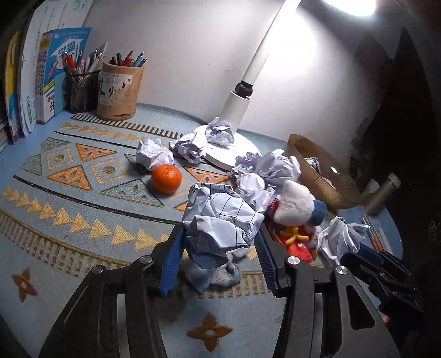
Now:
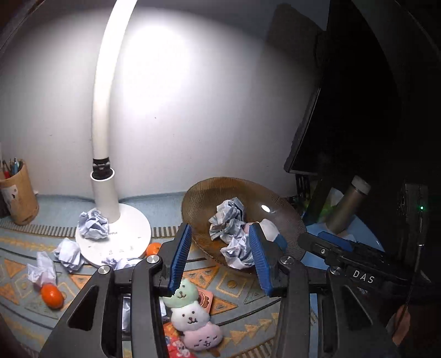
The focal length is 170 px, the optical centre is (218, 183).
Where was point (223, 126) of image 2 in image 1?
[319, 101]
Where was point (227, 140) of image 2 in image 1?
[318, 111]
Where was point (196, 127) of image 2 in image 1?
[303, 93]
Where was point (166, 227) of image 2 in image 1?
hidden
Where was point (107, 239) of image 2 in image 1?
[226, 147]
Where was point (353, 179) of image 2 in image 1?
[390, 174]
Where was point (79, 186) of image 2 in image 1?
[193, 104]
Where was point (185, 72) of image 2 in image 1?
[308, 55]
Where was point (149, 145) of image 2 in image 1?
[270, 93]
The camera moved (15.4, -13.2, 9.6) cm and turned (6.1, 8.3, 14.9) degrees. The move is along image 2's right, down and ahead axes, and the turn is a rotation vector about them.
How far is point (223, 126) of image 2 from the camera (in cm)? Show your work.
Same point in image 1: (319, 101)
Lens distortion: too large to triangulate
Estimated depth ~ 34.7 cm
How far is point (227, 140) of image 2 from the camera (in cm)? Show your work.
Same point in image 1: (318, 111)
Lens distortion: too large to triangulate
Estimated depth ~ 36.9 cm
